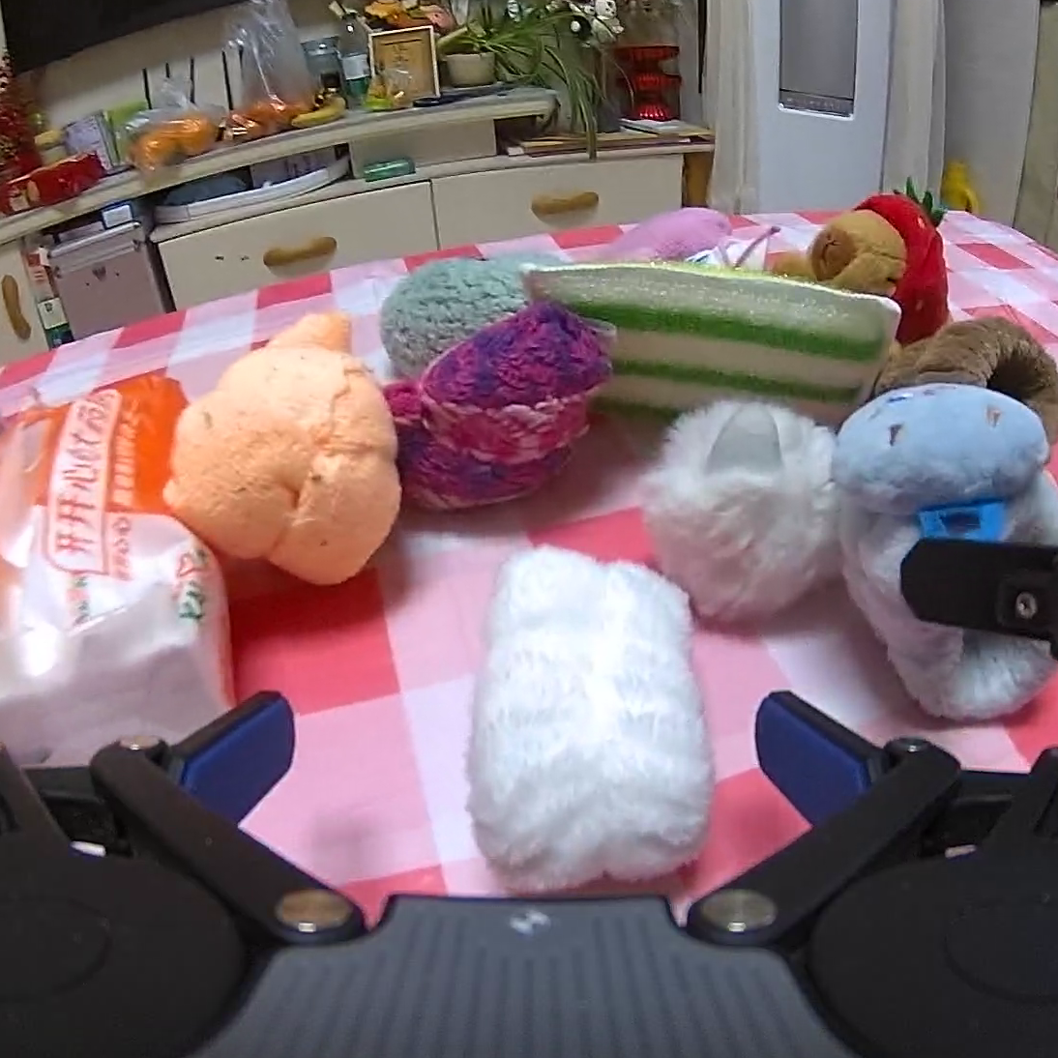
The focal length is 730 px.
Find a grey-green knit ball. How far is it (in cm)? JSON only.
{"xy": [448, 299], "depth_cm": 30.6}
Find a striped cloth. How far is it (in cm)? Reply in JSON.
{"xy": [701, 334], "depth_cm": 23.2}
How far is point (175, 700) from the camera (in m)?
0.164
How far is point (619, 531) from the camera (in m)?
0.253
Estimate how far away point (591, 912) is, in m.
0.060
